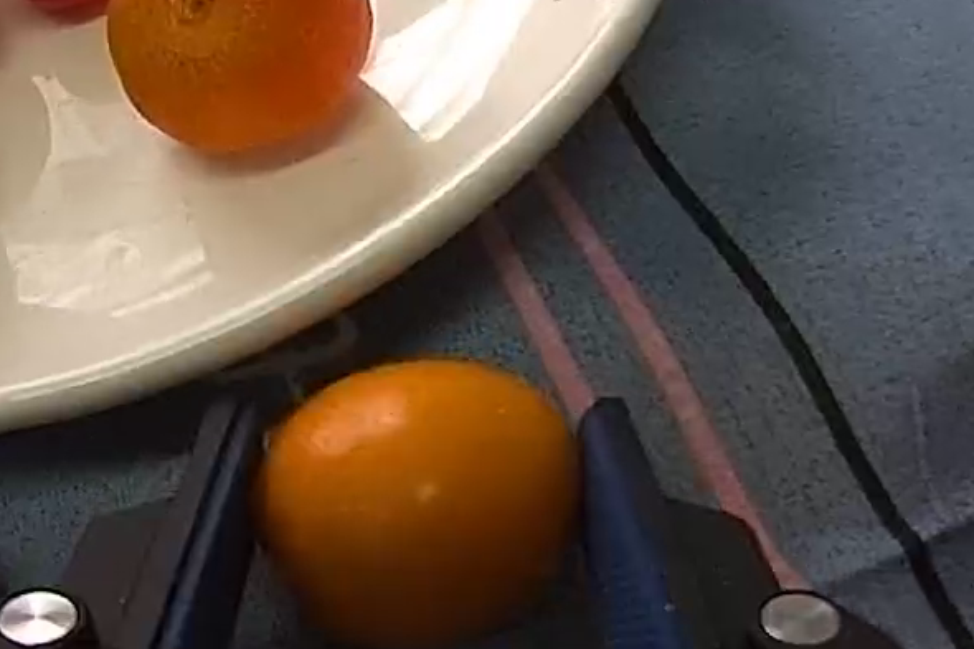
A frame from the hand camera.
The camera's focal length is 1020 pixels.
Down or up in the picture: which way must the white plate seen at (563, 85) go to end up at the smooth orange fruit seen at (423, 497)?
Answer:
down
Is the smooth orange fruit seen at (423, 497) over 5 cm across?
Answer:
no
